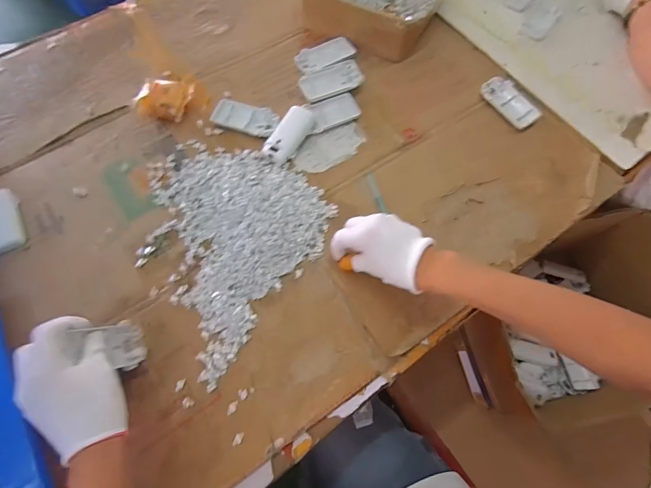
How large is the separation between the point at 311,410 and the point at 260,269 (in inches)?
6.90

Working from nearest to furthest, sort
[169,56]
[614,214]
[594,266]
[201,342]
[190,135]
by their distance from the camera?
[201,342]
[190,135]
[169,56]
[614,214]
[594,266]

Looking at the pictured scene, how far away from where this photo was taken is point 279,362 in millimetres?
437

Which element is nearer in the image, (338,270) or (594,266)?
(338,270)

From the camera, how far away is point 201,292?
18.19 inches

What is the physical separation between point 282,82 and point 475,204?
1.158 feet

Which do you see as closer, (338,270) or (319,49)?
(338,270)

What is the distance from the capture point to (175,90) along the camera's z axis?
0.562 meters

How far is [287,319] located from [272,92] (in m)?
0.360

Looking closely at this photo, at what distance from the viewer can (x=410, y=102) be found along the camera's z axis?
609 mm

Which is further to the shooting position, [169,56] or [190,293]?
[169,56]

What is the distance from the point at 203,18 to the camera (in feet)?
2.131

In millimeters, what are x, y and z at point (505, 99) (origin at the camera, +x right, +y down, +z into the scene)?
(279, -223, 592)

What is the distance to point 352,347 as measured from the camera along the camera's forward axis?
445mm

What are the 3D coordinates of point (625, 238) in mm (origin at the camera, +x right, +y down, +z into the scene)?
(564, -10, 712)

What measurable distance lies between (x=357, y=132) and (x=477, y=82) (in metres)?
0.213

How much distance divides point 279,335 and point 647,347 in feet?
1.186

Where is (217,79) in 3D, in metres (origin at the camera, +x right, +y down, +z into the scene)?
(-0.170, -0.258, 0.600)

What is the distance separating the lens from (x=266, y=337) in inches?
17.62

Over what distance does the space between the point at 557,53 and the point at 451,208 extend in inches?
13.55

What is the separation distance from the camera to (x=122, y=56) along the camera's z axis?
2.034ft

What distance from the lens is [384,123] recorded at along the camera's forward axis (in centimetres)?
58.1

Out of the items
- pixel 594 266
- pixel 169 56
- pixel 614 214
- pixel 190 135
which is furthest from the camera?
pixel 594 266
